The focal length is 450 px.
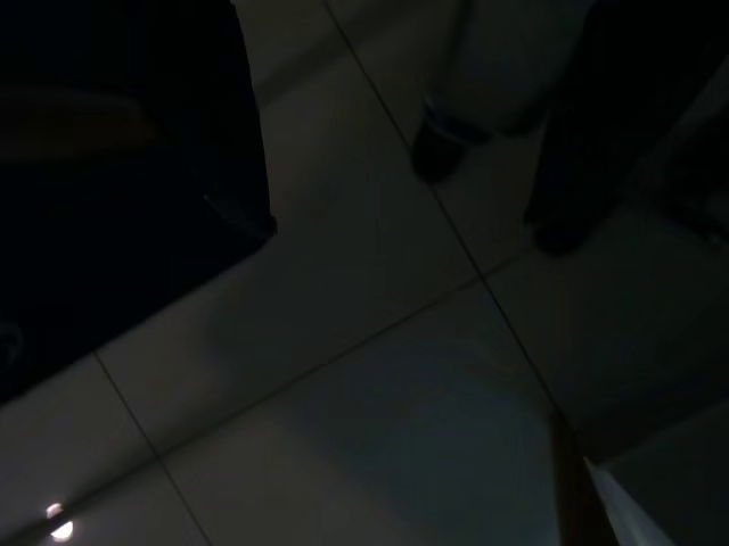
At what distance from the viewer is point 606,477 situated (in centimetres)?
54.4

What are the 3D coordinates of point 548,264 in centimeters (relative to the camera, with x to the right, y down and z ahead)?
(24.4, -2.2, 60.1)

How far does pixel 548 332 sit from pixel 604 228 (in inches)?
6.09

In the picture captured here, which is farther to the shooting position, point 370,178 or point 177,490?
point 177,490

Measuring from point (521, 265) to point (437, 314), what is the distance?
0.129 m

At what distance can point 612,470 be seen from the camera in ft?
1.758

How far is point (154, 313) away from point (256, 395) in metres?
0.201

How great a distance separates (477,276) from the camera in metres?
0.612

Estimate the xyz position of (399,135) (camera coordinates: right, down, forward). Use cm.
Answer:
(4.5, -19.2, 59.9)

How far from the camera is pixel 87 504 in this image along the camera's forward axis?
2.440 feet

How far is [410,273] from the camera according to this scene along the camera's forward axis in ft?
2.042

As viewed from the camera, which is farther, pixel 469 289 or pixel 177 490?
pixel 177 490

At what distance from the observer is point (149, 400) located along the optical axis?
709mm

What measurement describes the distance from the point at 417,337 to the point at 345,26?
1.399ft

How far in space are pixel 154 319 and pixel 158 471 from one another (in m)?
0.250

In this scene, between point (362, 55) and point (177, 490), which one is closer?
point (362, 55)

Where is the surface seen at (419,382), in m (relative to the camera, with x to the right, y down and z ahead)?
(0.077, 0.145, 0.639)

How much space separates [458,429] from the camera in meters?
0.636

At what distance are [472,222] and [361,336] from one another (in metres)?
0.220

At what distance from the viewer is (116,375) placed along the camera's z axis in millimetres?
712

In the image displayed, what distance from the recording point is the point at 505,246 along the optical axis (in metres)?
0.606
